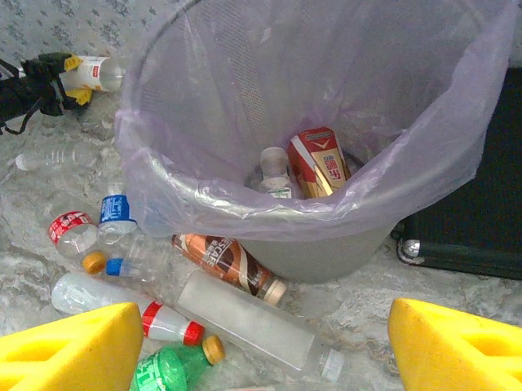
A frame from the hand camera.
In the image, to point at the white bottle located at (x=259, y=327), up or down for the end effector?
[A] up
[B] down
B
